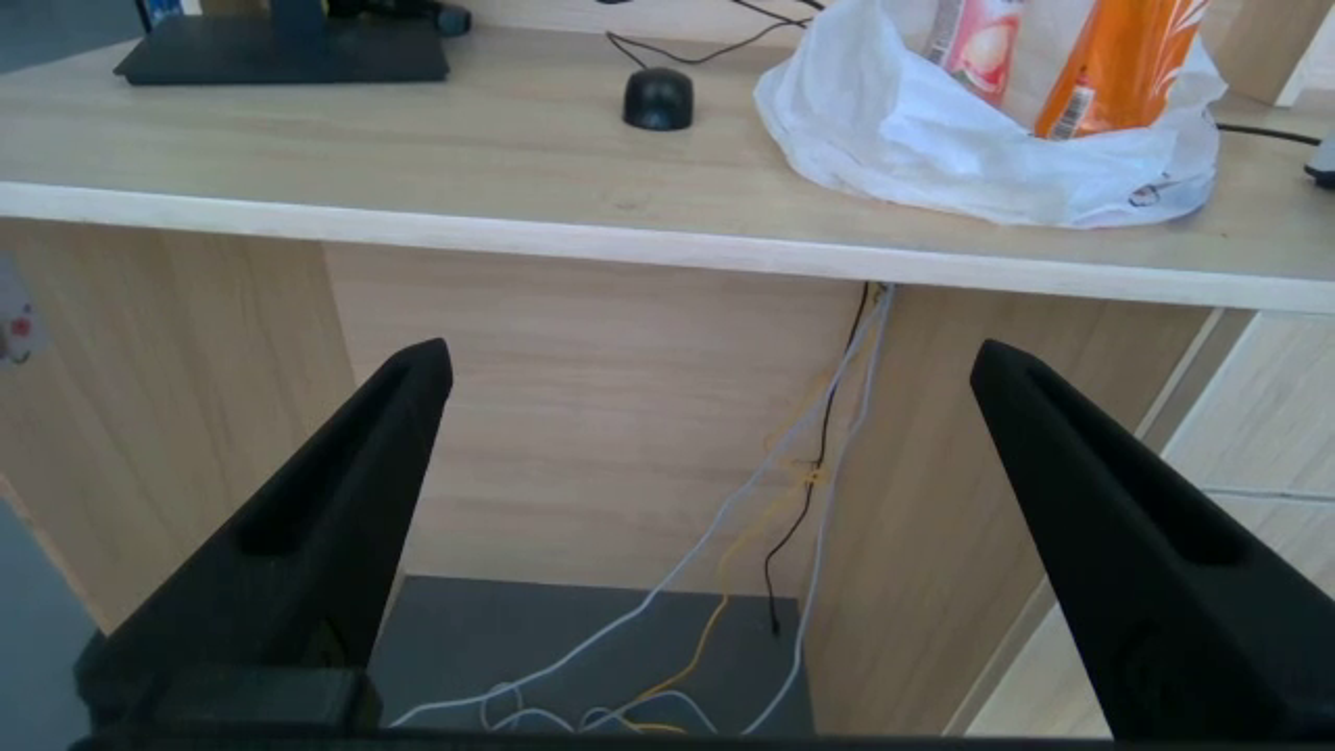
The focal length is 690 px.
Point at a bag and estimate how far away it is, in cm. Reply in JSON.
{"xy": [887, 134], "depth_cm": 32.8}
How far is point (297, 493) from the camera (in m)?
0.090
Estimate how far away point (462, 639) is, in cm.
121.9
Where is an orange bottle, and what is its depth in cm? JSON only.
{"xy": [1129, 55], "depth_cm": 42.0}
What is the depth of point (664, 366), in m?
0.998
